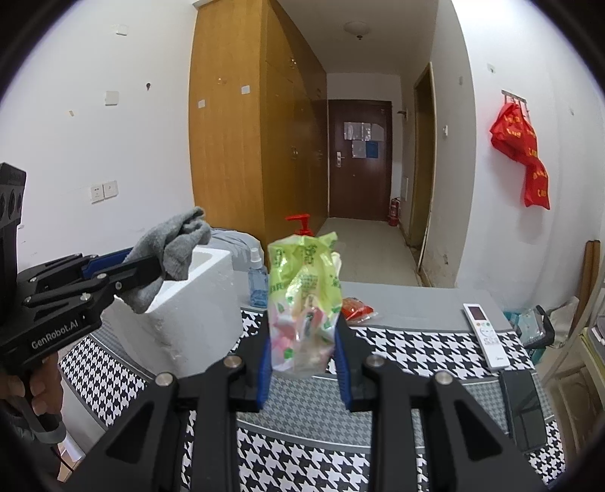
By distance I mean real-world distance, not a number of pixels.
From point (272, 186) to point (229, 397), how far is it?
160.5cm

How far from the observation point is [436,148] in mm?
1551

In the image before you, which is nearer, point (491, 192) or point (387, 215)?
point (491, 192)

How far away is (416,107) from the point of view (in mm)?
1957

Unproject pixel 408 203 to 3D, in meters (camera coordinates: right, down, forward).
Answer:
(1.367, -0.698, 2.741)

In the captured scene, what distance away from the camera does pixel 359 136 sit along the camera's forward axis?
3.236 metres

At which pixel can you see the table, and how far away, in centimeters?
[412,299], 47.3 centimeters

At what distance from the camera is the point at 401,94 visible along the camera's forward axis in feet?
8.875

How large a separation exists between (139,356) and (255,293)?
0.263m

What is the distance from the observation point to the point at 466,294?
46.7 cm

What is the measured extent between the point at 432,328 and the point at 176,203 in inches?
62.47

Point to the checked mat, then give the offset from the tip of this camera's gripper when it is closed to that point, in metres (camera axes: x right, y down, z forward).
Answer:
[416,352], offset (0.190, 0.123, 0.204)

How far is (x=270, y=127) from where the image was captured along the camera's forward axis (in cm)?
137.5

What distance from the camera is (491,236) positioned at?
1.013 metres

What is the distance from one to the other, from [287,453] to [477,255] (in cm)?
139.2

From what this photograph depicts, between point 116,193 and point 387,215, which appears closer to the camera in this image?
point 116,193

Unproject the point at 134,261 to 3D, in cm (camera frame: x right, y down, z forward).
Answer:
(-11.5, 0.3, 12.8)

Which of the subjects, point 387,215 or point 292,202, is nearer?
point 292,202

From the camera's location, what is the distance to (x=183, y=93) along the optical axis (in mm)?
1172
